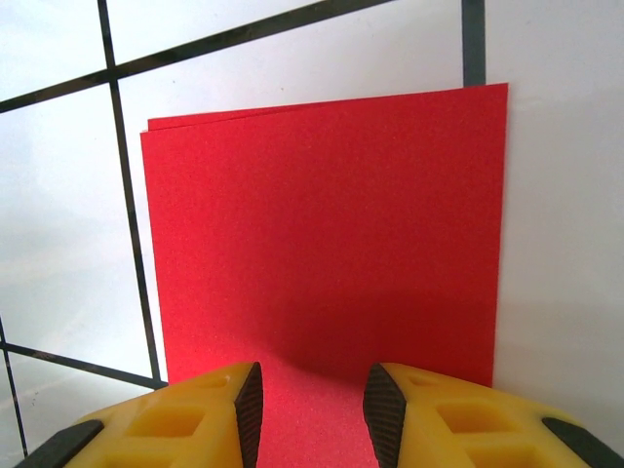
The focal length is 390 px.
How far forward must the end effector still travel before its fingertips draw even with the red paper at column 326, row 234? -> 13 mm
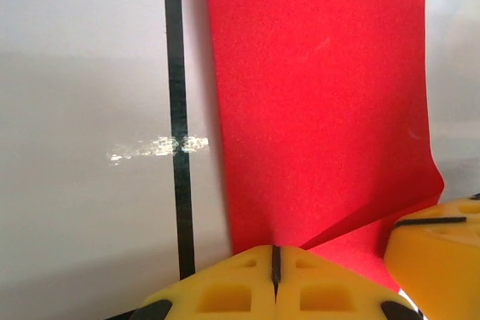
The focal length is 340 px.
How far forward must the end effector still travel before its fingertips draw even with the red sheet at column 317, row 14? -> 38 mm
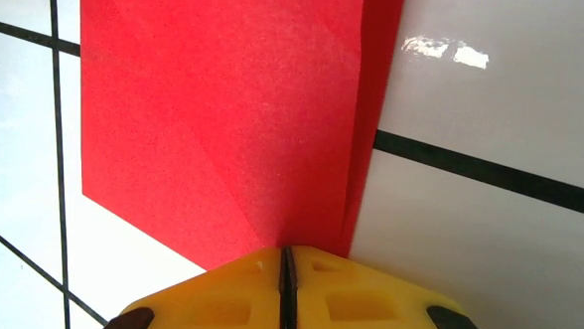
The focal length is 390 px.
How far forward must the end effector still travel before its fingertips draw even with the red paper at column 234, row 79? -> 14 mm
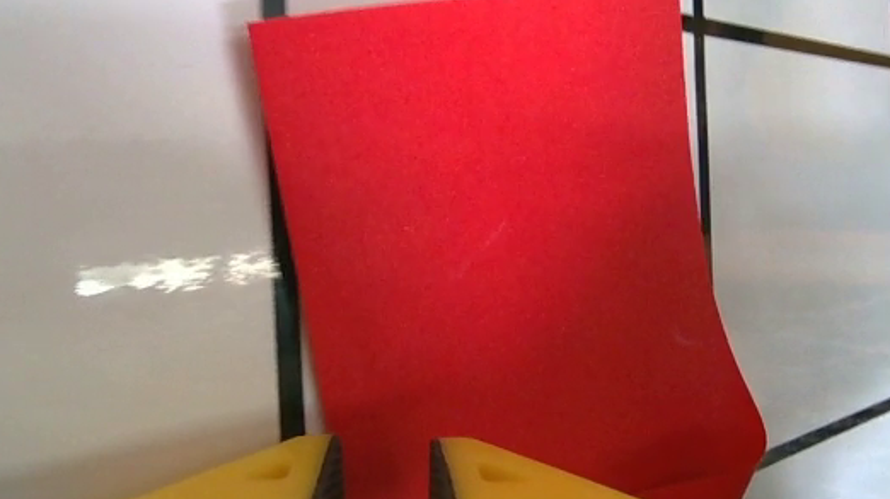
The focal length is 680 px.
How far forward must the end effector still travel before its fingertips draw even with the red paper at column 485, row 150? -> 35 mm
